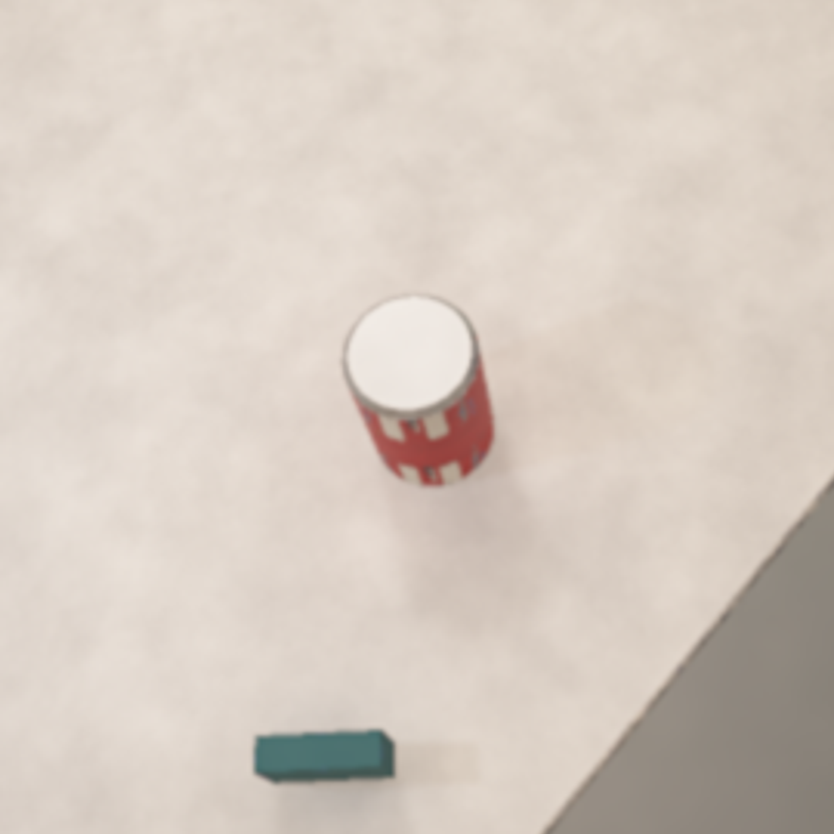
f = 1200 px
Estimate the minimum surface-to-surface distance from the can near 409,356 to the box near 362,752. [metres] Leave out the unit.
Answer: 0.144
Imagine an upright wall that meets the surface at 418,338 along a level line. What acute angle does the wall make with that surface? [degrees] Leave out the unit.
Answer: 90
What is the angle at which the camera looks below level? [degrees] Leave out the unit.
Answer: 65
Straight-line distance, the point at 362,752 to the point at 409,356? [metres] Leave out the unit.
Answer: 0.202
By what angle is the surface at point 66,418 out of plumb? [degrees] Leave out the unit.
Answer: 90
